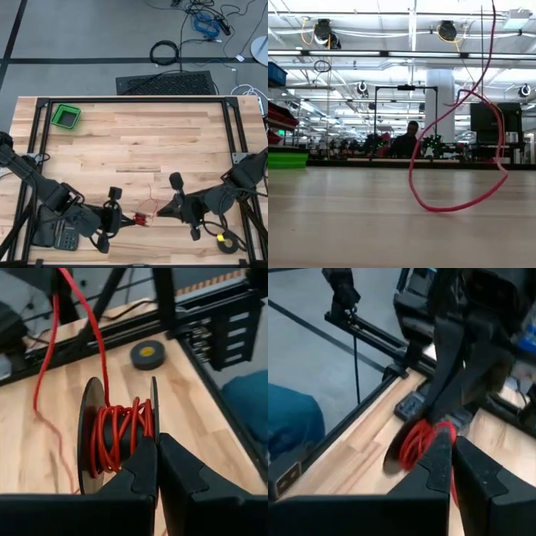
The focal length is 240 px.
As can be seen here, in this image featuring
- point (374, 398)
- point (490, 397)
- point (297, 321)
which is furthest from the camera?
point (297, 321)

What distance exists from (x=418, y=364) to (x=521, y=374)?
0.49 m

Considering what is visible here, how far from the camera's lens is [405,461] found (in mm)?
171

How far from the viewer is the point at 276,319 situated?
189.6 cm

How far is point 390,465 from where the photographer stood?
0.579 feet

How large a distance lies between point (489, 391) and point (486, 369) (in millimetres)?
40

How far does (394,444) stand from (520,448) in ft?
1.68

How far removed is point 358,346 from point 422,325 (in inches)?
70.67

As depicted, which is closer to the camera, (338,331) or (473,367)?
(473,367)

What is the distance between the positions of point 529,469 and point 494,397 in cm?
21.6

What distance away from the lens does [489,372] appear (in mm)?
190

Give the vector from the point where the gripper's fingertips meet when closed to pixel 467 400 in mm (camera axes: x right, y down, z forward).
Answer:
(32, -20, 92)

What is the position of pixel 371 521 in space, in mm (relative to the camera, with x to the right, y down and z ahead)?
(-4, 18, 36)

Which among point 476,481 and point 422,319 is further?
point 422,319

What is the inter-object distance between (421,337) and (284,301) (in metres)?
2.22

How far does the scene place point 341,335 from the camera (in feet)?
6.53

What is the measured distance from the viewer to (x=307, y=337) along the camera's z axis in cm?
185.3

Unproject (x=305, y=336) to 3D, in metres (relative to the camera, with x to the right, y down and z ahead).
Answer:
(-0.698, -0.477, 1.851)

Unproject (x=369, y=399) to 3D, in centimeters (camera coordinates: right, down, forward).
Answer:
(-7.0, -0.6, 54.8)

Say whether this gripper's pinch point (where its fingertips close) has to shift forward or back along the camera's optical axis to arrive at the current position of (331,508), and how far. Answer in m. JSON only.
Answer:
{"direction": "back", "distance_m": 0.071}

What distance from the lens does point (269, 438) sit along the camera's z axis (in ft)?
1.82

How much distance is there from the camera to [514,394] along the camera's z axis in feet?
2.39

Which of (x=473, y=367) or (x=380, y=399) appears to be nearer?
(x=473, y=367)

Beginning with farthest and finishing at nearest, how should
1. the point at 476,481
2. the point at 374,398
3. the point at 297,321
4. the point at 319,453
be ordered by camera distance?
the point at 297,321 → the point at 374,398 → the point at 319,453 → the point at 476,481

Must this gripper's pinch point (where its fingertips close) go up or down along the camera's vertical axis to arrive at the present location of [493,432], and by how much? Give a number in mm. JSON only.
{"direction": "down", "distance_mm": 59}

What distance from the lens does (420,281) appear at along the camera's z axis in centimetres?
237.6

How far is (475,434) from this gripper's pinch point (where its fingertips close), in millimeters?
486
